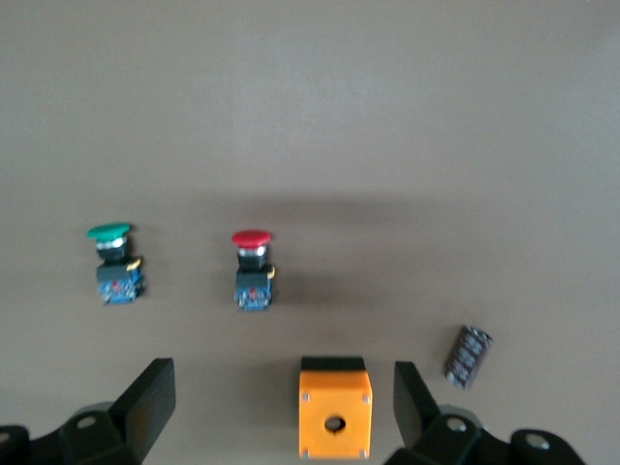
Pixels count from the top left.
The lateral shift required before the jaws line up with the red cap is 4.6cm to the left.
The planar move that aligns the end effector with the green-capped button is 18.8cm to the left and 3.8cm up.
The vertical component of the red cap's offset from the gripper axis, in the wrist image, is 3.2cm up.
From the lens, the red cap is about 37.2cm away.
